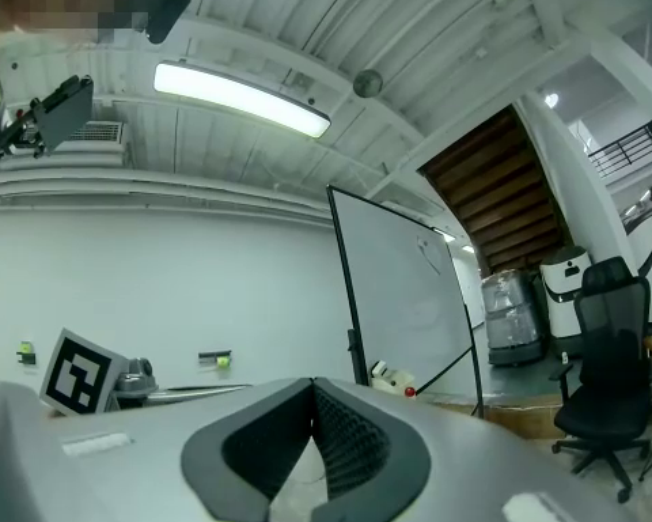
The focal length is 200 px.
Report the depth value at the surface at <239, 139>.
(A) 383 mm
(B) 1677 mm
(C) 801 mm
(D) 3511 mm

B

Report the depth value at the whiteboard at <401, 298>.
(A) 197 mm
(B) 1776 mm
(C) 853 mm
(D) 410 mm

C

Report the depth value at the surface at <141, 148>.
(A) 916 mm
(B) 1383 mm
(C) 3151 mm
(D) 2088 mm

B

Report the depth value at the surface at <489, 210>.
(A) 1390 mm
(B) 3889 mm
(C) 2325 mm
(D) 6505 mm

C

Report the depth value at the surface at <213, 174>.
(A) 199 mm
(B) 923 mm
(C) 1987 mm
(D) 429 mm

C

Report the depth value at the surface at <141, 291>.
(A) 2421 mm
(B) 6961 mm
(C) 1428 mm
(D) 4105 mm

C

